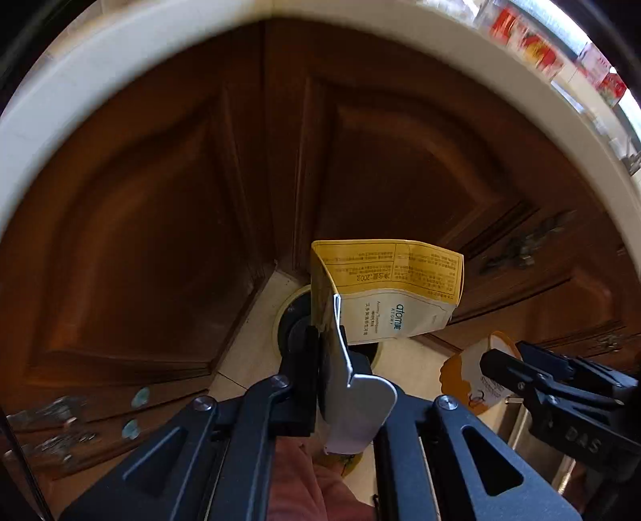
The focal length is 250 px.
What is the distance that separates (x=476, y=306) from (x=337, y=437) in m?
0.445

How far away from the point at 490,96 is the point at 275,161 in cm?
27.8

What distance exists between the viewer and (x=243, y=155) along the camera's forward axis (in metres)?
0.267

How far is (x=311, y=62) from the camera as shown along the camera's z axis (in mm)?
162

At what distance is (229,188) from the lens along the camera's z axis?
287mm

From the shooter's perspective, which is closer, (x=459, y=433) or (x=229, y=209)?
(x=459, y=433)

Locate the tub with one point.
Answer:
(472, 377)

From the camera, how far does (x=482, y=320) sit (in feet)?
1.384

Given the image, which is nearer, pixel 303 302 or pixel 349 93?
pixel 349 93

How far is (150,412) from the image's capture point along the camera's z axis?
285 millimetres

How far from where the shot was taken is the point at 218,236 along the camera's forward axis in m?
0.328

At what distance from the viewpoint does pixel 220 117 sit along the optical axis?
0.611ft

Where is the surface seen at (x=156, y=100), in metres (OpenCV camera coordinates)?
(-0.109, -0.114, 0.107)

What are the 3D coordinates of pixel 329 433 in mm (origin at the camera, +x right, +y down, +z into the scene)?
(3, 54, 70)

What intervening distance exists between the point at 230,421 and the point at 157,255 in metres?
0.210

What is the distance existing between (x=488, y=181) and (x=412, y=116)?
93 millimetres

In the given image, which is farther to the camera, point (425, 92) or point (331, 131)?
point (331, 131)

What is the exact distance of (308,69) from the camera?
17.1 centimetres
